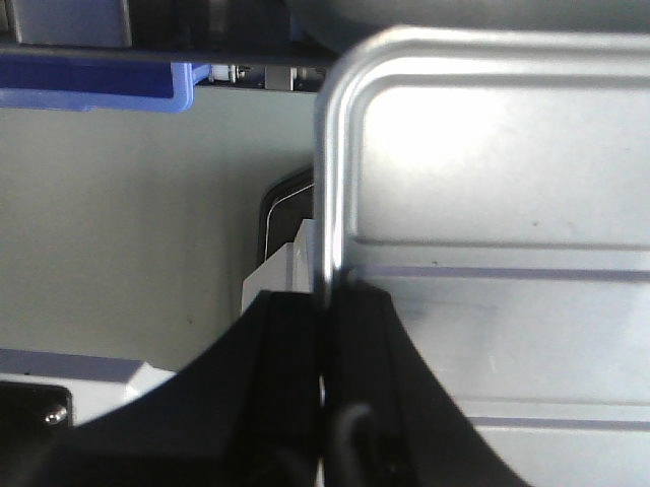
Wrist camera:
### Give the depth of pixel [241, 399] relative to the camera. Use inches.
Pixel [241, 399] sits about 2.9 in away.

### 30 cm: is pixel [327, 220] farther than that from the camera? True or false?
False.

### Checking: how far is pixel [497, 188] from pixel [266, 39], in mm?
149 mm or so.

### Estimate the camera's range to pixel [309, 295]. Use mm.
Depth: 114 mm.

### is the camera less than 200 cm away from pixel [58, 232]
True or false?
True.

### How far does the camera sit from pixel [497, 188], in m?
0.116 m or so.

